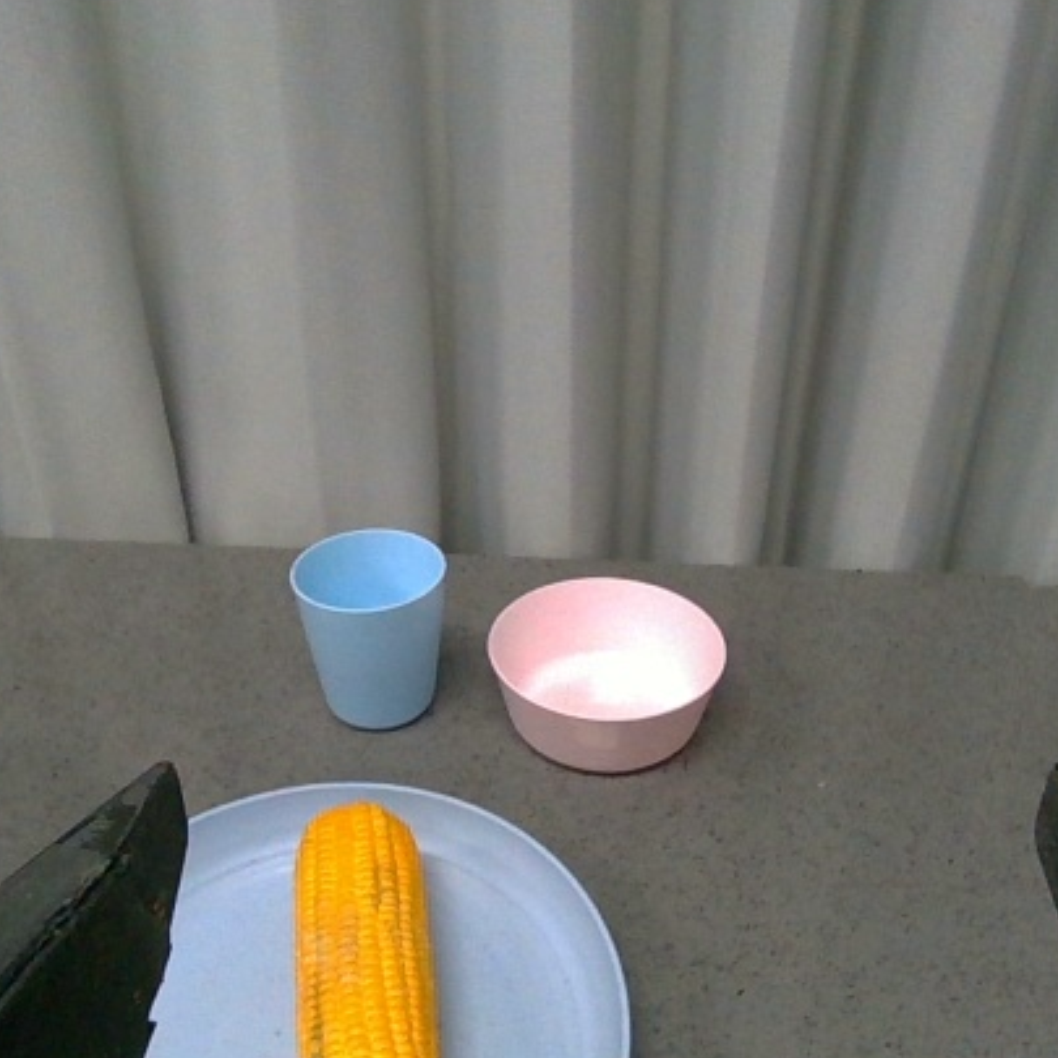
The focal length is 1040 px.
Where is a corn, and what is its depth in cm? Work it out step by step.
Position in the image: (367, 1038)
Edge pixels: (299, 990), (432, 984)
Size in the image = sqrt((432 - 299)^2 + (990 - 984)^2) = 133 px
Physical size: about 4.5 cm
Distance = focal length * physical size / size in the image = 1040 * 4.5 / 133 = 35.2 cm
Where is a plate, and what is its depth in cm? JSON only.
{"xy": [536, 1025], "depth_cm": 37.7}
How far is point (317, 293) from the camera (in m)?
0.606
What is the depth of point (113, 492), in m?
0.690
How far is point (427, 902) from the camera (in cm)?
39.0
